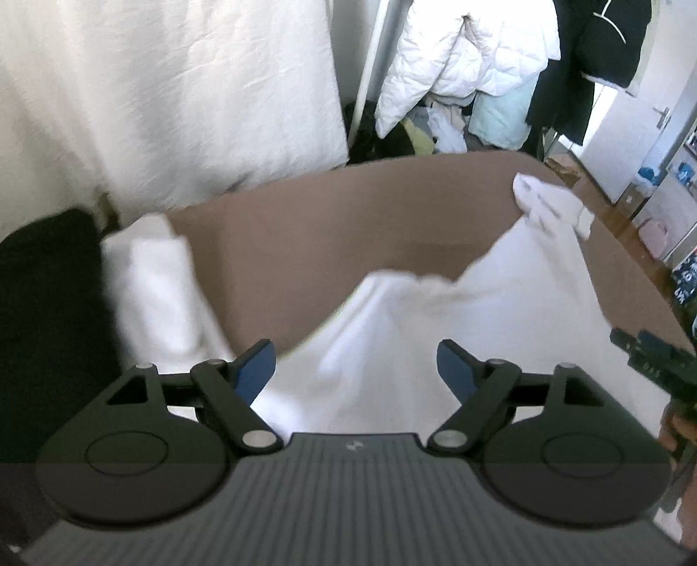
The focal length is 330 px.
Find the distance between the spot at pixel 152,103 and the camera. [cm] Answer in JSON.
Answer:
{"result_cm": 35.7}
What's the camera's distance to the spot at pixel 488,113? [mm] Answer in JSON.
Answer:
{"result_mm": 896}
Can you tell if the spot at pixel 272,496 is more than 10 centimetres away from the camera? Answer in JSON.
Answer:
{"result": false}
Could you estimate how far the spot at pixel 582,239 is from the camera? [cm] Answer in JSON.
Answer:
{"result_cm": 52.2}
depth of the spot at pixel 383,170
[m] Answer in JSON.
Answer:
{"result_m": 0.502}
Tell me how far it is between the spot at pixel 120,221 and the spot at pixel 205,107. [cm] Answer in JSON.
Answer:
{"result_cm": 22.8}
